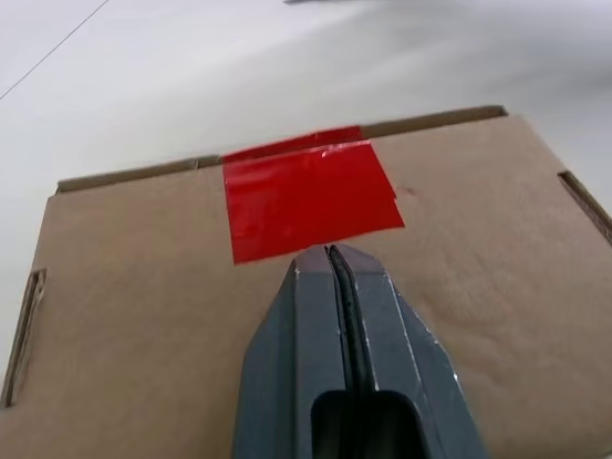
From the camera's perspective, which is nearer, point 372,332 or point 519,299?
point 372,332

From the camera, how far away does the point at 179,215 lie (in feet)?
0.391

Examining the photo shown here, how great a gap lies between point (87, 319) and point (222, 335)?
0.113ft

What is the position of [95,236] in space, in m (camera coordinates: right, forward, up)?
(-0.056, 0.116, -0.002)

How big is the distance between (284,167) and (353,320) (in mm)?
65

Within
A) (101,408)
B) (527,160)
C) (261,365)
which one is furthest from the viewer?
(527,160)

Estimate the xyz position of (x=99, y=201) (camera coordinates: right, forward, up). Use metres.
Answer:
(-0.058, 0.121, 0.008)

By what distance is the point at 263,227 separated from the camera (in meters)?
0.114

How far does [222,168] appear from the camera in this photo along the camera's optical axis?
0.404 feet

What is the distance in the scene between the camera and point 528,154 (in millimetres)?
127

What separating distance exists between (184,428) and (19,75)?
12.88 inches

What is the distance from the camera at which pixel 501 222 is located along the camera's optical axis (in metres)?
0.113

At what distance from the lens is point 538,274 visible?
0.103 meters

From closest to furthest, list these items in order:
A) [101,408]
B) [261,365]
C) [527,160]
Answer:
[261,365], [101,408], [527,160]

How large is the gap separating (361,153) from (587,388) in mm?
77

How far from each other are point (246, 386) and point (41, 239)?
0.087 m

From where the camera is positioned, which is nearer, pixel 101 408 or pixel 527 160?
pixel 101 408

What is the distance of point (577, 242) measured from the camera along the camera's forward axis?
4.23 inches

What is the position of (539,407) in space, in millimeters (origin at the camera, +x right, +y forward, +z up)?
(45, 84, -35)

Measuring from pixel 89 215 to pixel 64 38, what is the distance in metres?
0.299

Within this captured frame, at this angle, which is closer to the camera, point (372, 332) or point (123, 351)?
point (372, 332)

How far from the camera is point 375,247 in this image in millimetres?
110

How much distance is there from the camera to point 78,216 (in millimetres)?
120
